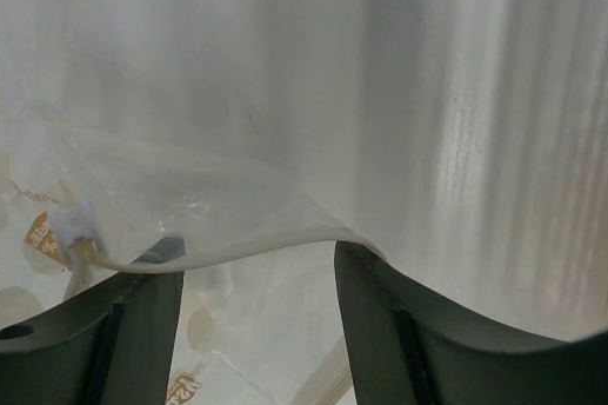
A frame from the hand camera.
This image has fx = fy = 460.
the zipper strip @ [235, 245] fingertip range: 0.053 metres
